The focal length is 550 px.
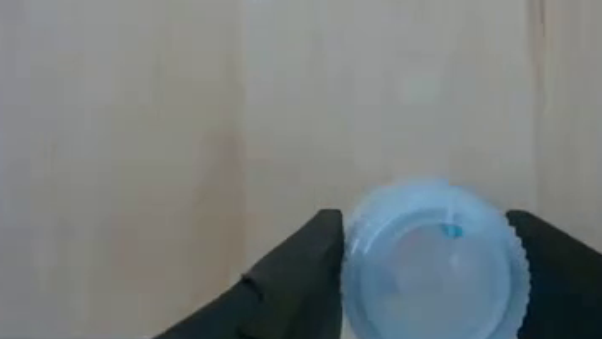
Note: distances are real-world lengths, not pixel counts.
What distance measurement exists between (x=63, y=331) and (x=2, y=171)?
0.05 metres

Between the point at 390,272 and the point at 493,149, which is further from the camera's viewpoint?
the point at 493,149

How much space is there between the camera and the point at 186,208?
0.17m

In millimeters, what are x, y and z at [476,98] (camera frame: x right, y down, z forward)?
(60, -24, 178)

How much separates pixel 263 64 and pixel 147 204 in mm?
55

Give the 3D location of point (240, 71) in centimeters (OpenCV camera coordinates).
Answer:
(-1.8, -3.0, 17.2)

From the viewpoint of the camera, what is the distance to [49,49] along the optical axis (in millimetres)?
168

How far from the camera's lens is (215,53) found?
0.17 m

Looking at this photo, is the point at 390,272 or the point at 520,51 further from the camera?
the point at 520,51

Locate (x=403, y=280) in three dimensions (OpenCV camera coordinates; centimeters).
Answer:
(1.8, 1.9, 9.1)

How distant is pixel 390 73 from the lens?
176 millimetres

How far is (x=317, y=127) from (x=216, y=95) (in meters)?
0.03

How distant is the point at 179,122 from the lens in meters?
0.17

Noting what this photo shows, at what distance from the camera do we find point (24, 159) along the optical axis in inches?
6.64

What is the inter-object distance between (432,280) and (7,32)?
0.14 meters

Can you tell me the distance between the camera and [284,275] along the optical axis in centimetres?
7.8

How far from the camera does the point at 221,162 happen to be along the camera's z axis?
6.79 inches

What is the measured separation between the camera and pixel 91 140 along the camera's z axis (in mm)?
170

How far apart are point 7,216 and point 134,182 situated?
0.114ft

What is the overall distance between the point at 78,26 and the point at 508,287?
14.2cm

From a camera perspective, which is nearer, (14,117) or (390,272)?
(390,272)
